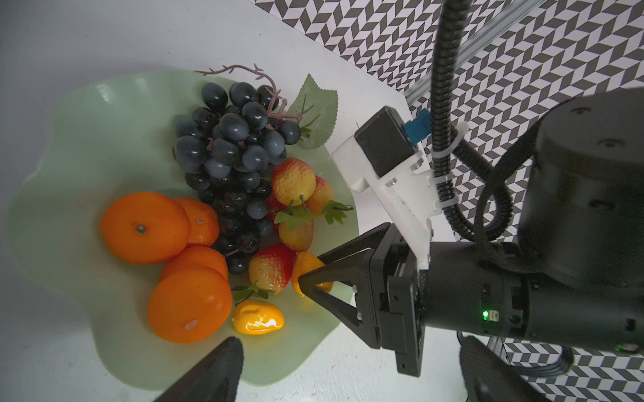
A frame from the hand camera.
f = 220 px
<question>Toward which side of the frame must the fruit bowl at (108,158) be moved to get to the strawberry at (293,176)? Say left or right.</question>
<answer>right</answer>
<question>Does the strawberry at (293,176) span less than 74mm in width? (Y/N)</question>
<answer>Y</answer>
